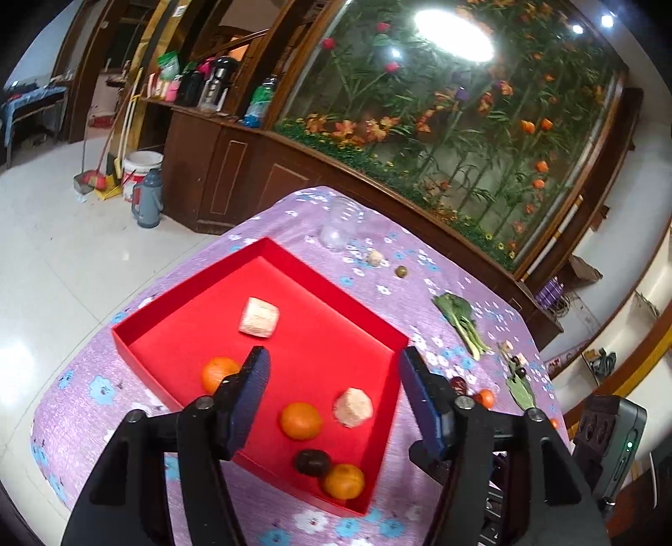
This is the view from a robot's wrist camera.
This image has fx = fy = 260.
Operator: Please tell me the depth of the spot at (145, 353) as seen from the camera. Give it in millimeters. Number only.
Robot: 168
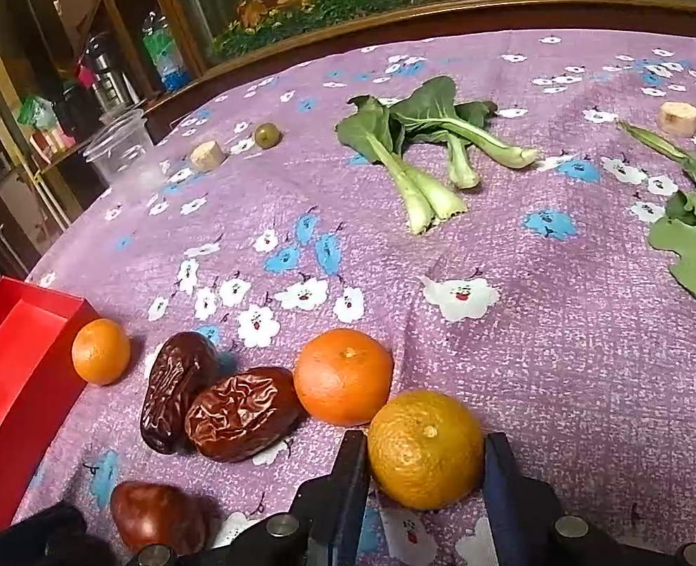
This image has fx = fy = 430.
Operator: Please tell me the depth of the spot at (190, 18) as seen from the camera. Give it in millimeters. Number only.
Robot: 1231
